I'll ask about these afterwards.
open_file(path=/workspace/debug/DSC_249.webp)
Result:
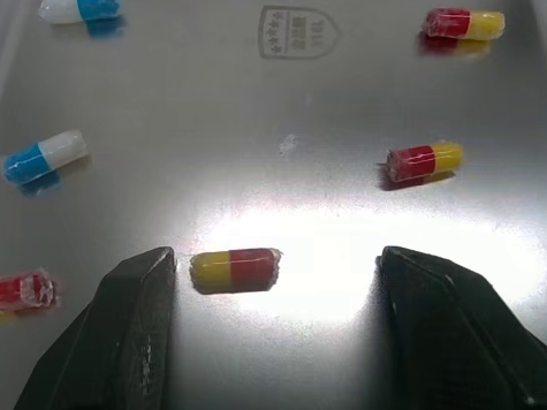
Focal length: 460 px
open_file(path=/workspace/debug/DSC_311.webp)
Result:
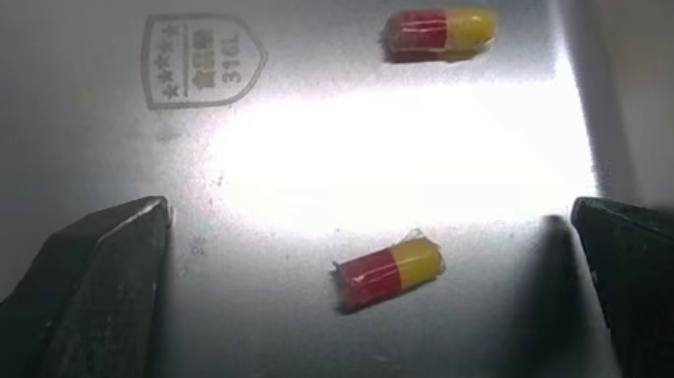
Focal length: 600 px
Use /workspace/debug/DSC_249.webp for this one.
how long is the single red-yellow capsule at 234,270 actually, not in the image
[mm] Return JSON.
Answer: {"value_mm": 20}
